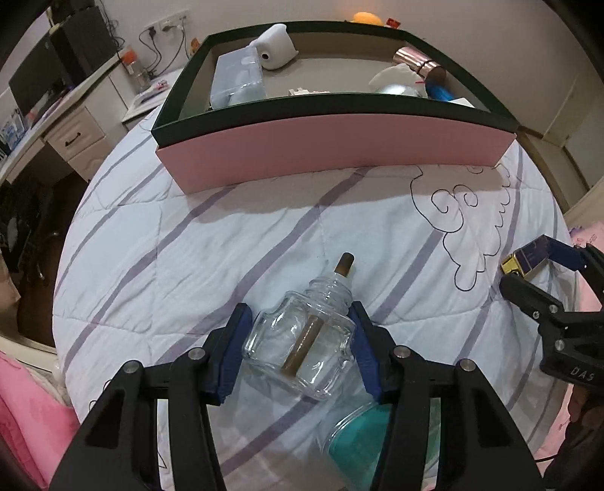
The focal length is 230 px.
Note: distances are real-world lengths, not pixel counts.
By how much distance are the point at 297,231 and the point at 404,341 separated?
0.087m

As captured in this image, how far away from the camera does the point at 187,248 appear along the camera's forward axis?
133mm

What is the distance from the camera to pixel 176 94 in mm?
126

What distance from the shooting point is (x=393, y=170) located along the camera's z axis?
15.2cm

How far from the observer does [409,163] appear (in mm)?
153

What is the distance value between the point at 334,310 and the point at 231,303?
0.055m

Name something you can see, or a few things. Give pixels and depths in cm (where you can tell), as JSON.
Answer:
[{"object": "teal-lidded jar", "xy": [355, 442], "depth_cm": 6.6}, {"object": "clear glass bottle", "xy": [302, 340]}, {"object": "quilt", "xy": [189, 246], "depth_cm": 13.4}, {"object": "pink box", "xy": [332, 151], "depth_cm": 13.8}]

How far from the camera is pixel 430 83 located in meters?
0.176

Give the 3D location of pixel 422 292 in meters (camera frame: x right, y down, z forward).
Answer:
(0.072, 0.025, 0.118)

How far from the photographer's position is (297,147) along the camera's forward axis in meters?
0.132

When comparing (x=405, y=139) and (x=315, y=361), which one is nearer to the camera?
(x=315, y=361)

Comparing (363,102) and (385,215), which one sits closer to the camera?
(363,102)

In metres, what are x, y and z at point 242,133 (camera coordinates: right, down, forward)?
(-0.030, -0.064, 0.115)

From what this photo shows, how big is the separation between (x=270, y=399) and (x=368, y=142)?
159 mm

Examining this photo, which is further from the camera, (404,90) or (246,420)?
(404,90)

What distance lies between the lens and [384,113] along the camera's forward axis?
0.370 ft

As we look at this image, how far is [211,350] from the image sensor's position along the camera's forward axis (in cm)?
7.6

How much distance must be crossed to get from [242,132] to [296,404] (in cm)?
14.6
